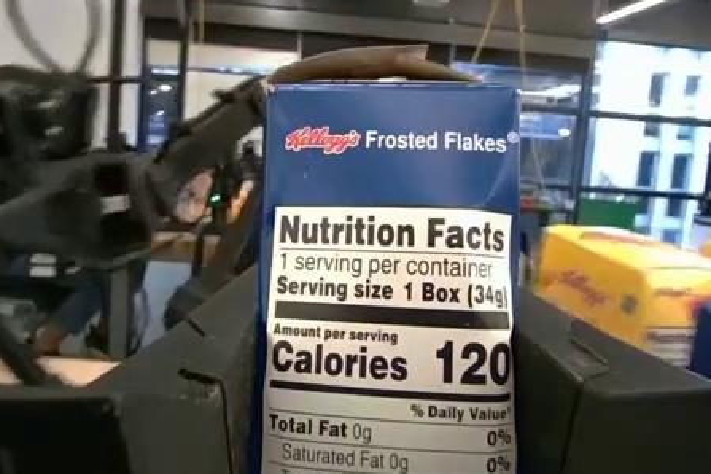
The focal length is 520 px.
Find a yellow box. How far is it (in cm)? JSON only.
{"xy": [632, 283], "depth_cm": 18.7}
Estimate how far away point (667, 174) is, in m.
4.278
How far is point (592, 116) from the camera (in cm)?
422.5
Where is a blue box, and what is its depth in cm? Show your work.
Location: (390, 207)
Opposite edges: (260, 281), (516, 286)
Span in pixels = sqrt((516 - 260)^2 + (286 - 281)^2) = 256 px
Actual span ≈ 3.8 cm
Distance = focal length * actual span / span in pixels = 520 * 3.8 / 256 = 7.7 cm
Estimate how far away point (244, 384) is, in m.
0.070
